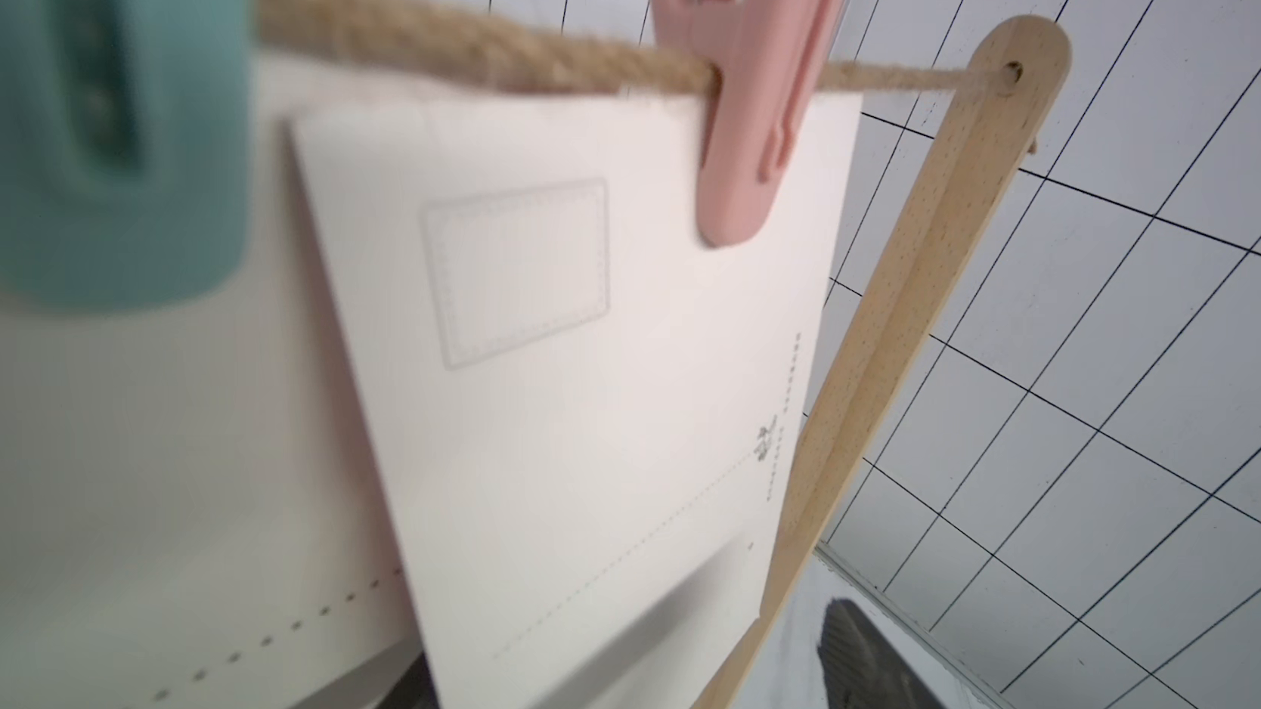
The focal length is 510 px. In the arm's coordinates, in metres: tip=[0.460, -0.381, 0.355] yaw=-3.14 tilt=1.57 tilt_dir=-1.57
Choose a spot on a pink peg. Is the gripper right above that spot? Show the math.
Pink peg: pixel (753, 115)
Spot straight below the gripper: (643, 619)
Error right in the image ~ -0.009 m (measured parallel to the ground, though from here the point appears right of the landing spot)
Error up in the image ~ 0.005 m
Image right, in the arm's axes = (cos(yaw), sin(yaw)) = (cos(-3.14), sin(-3.14)) = (-1.000, -0.002)
Image up, in the arm's axes = (-sin(yaw), cos(yaw)) = (0.002, -1.000)
Move = error right * image right + error up * image up = -0.009 * (-1.000, -0.002) + 0.005 * (0.002, -1.000) = (0.009, -0.005) m
New position = tip + move = (0.460, -0.381) + (0.009, -0.005) = (0.469, -0.386) m
Distance to move = sqrt(0.009**2 + (-0.005)**2) = 0.010 m
Lined up (within 0.02 m)? 0.010 < 0.02, so yes
